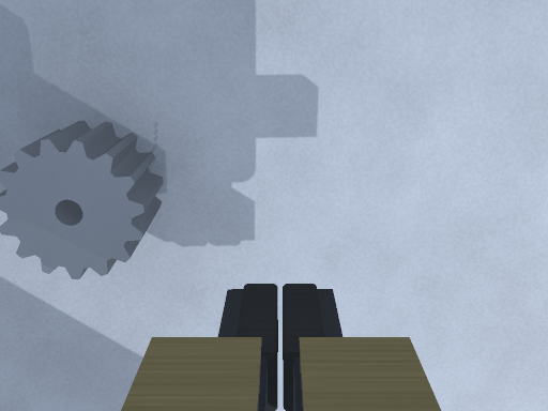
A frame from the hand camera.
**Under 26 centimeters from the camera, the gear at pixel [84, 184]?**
yes

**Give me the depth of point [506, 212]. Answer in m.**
0.131 meters

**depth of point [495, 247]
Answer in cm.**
13.5 centimeters

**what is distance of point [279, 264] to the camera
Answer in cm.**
13.6 centimeters

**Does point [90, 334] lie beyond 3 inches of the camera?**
yes

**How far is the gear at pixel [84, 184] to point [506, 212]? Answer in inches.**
4.1 inches

